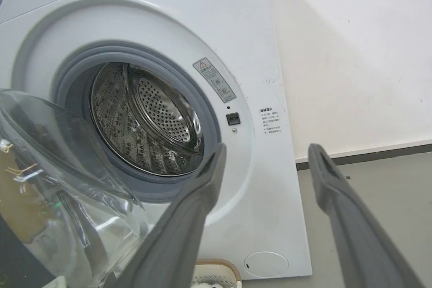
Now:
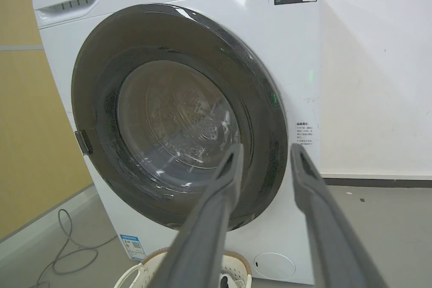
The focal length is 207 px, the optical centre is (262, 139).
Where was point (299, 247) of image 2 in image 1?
[288, 241]
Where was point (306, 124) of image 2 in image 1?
[270, 110]
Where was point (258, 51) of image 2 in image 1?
[200, 33]
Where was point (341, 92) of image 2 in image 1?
[310, 72]
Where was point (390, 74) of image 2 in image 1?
[357, 45]
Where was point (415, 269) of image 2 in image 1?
[409, 238]
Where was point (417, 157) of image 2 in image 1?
[395, 126]
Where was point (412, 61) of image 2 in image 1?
[377, 29]
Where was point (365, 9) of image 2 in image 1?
out of view
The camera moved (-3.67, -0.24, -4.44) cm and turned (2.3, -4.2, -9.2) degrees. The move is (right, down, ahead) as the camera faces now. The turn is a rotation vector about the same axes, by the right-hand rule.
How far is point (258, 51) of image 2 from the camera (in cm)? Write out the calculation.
In image 1: (200, 33)
Lens distortion: small
Corrected for the turn = (200, 33) rotated by (-2.3, 4.2, 9.2) degrees = (234, 38)
Shift in x = 234 − 258 = -24 px
Pixels from centre = 234 − 262 = -28 px
Depth = (focal length × move right − pixels from centre × move ahead) ÷ shift = (207 × (-3.67) − (-28) × (-4.44)) ÷ (-24) = (-759.69 − 124.32) ÷ (-24) = -884.01 ÷ (-24) = 36.8 cm
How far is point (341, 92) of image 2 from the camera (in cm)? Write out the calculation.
In image 1: (310, 72)
Lens distortion: small
Corrected for the turn = (310, 72) rotated by (-2.3, 4.2, 9.2) degrees = (335, 89)
Shift in x = 335 − 341 = -6 px, too small to triangulate
Depth ≈ 81.0 cm
